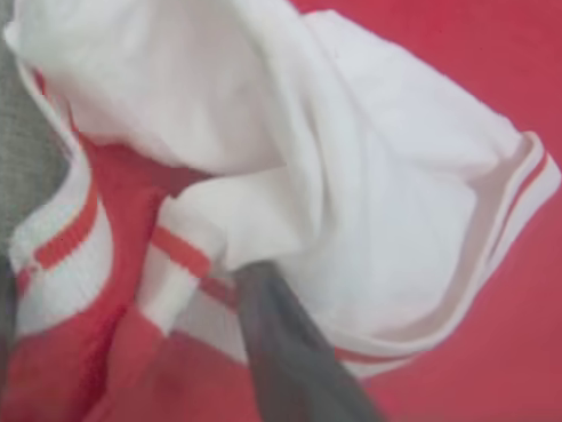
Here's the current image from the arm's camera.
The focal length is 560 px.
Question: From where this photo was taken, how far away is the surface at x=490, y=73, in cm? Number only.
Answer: 19.1

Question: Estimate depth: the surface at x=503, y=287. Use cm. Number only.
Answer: 18.3

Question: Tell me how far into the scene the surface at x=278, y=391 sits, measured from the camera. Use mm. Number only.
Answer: 82

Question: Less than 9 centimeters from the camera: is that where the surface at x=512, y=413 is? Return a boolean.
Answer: false

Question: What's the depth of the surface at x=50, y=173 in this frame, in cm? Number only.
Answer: 11.2

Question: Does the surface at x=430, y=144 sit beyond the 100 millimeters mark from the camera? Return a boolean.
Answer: true

